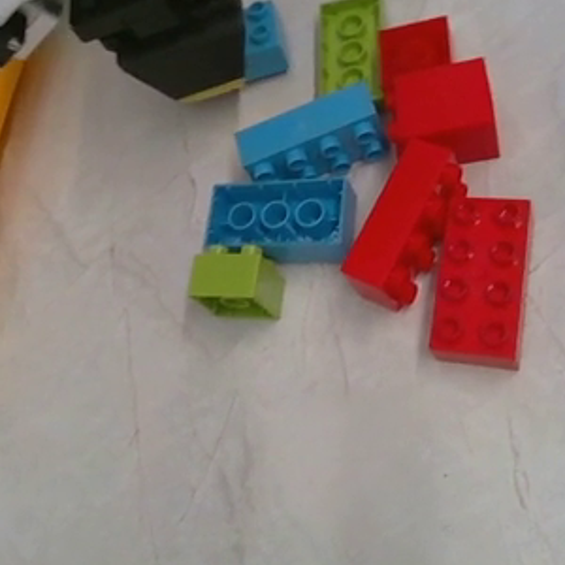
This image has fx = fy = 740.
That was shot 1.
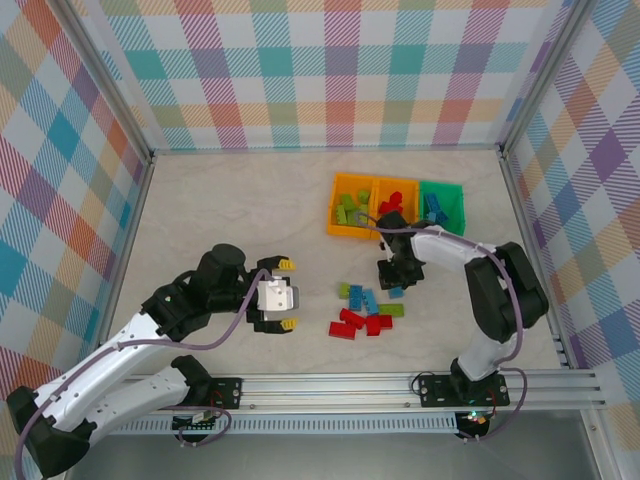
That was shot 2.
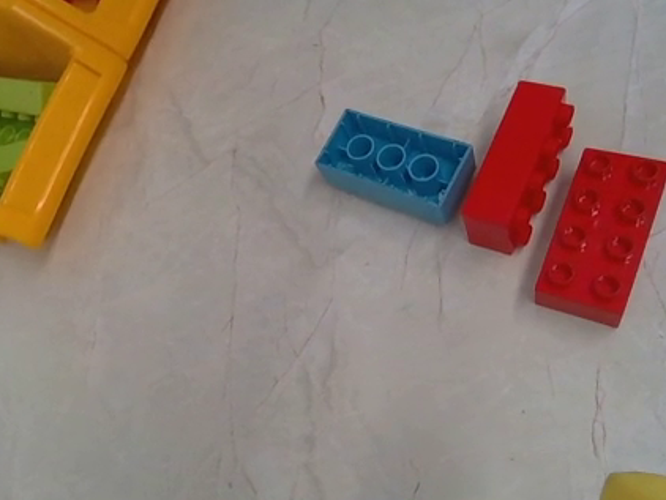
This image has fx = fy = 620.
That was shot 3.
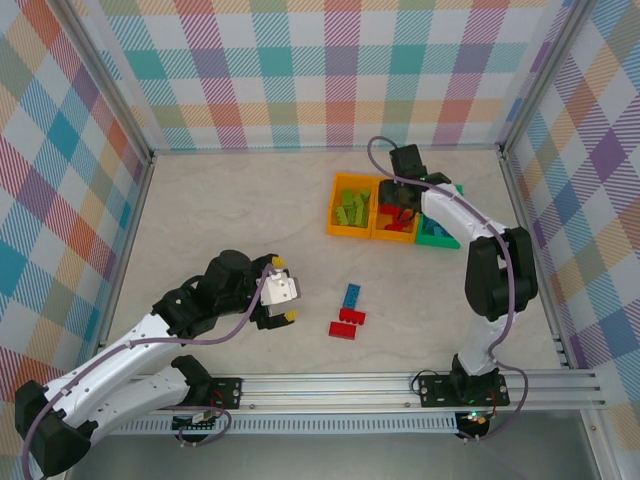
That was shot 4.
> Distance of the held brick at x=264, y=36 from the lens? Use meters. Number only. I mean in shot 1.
0.367
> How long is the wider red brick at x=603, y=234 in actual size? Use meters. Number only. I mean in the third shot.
0.066
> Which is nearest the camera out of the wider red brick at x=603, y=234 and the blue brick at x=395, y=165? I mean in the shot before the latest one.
wider red brick
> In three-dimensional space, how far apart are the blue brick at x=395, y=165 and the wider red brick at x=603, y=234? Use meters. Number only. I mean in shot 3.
0.094
